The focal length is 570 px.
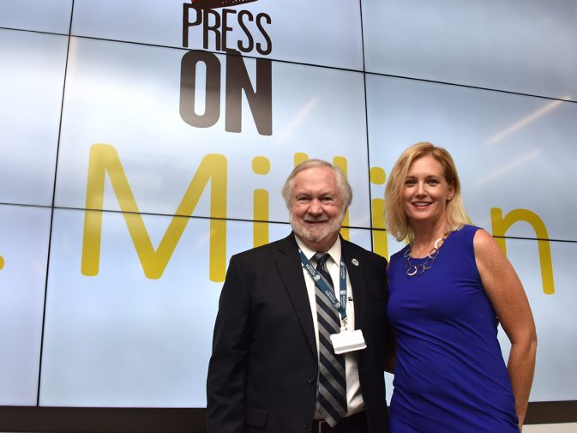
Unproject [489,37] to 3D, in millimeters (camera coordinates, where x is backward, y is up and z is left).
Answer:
(-3386, 1080, -1208)

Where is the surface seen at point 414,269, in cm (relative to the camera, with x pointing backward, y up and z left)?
(-174, -16, -38)

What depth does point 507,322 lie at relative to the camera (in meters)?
1.65

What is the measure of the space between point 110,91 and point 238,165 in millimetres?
715

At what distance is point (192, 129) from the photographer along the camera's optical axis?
2779 millimetres

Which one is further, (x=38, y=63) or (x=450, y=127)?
(x=450, y=127)

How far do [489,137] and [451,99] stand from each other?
0.30 m

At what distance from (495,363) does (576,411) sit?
2.25 meters

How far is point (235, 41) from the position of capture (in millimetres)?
2934

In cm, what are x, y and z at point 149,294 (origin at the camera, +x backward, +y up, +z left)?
(-257, -35, 63)

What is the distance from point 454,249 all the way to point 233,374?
2.43 ft

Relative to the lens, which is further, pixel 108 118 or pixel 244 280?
pixel 108 118

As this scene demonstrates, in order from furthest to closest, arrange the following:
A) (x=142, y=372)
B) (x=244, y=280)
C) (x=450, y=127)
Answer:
(x=450, y=127) > (x=142, y=372) > (x=244, y=280)

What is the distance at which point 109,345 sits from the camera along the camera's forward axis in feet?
8.18

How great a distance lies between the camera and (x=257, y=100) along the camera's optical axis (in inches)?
114

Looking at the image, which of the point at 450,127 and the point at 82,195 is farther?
the point at 450,127

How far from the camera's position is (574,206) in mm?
3321

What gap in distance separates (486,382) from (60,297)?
1.79 m

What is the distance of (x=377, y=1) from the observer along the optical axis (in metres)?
3.19

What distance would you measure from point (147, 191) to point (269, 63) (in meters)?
0.94

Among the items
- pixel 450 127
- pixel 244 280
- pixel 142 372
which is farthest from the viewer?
pixel 450 127

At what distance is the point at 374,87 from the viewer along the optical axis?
308 centimetres

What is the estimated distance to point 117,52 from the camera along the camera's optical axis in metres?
2.75
